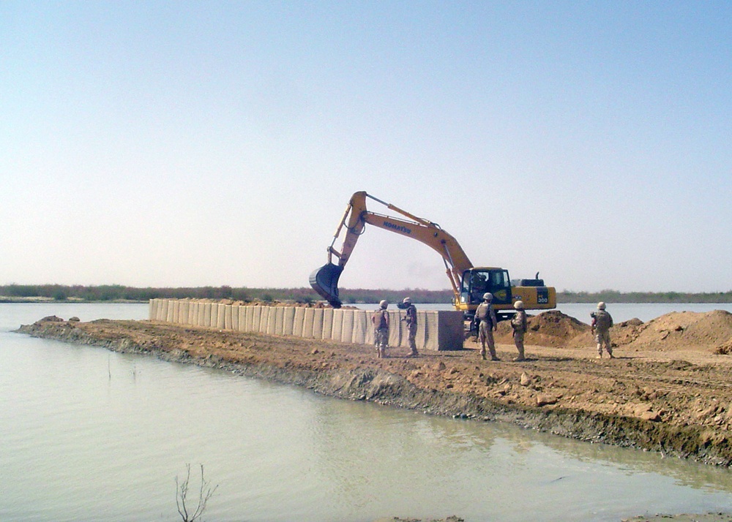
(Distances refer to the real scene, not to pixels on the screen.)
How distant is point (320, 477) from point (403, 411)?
482 centimetres

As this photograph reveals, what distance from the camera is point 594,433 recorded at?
1138cm

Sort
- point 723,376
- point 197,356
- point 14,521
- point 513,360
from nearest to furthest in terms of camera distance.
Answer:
point 14,521, point 723,376, point 513,360, point 197,356

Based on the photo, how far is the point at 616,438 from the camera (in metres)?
11.1

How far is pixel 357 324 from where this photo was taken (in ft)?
76.2

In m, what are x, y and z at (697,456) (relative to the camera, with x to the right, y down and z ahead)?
(4.90, 2.89, 9.95)

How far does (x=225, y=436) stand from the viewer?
1201cm

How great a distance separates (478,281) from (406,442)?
13.2 m

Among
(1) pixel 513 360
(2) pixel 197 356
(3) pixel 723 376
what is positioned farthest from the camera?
(2) pixel 197 356

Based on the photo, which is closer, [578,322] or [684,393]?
[684,393]

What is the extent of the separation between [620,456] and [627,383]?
3224 mm

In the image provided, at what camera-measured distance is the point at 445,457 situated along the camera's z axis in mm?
10391

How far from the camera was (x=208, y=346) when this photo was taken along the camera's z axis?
2498 cm

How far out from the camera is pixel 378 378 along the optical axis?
51.4 feet

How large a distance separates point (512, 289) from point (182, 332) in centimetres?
1521

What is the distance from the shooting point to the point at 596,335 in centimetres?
1906

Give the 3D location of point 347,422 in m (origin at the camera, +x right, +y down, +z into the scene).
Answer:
(-0.36, 3.12, 12.98)

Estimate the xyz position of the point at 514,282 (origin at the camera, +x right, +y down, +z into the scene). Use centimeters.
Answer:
(568, 82, 2572)

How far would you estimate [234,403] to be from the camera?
15203 millimetres

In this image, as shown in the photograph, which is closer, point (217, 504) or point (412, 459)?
point (217, 504)

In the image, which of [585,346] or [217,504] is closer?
[217,504]

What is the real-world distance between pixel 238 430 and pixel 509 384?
18.3 feet

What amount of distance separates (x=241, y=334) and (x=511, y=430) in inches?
717
